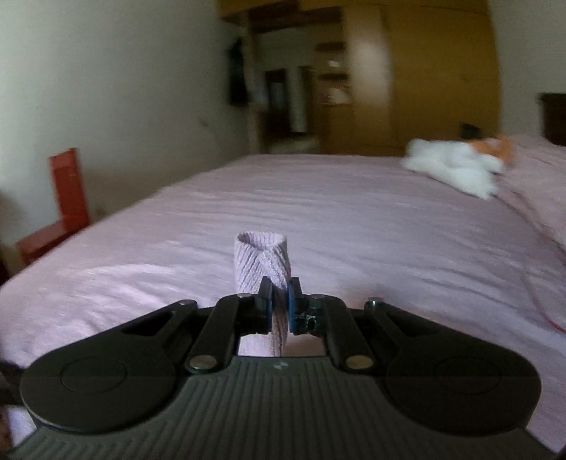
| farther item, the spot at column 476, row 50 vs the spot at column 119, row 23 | the spot at column 476, row 50 |
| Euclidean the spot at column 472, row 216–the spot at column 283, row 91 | 3.2 m |
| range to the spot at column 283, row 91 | 3.3 m |
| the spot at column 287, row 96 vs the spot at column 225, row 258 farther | the spot at column 287, row 96 |
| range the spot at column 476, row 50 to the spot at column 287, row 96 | 2.5 m |
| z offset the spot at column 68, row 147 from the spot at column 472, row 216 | 0.7 m |
